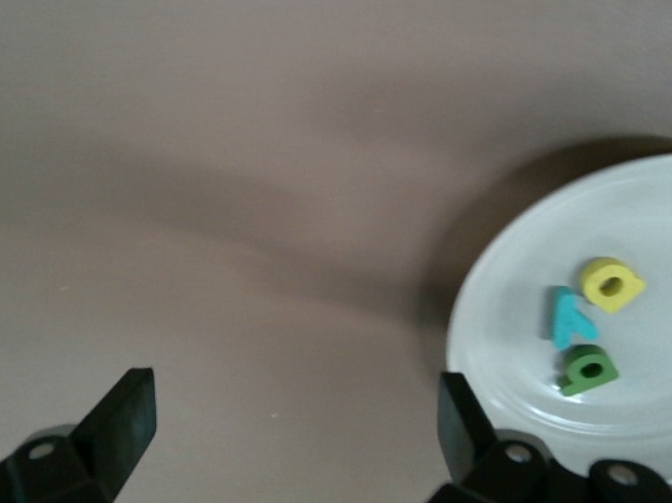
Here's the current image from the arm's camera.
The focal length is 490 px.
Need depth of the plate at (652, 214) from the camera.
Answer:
9.0 in
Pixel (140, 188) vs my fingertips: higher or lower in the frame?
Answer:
Higher
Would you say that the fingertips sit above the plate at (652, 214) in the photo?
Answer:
No
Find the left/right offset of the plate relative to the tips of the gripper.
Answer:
6.4 in to the right
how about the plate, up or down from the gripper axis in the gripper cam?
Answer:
Up
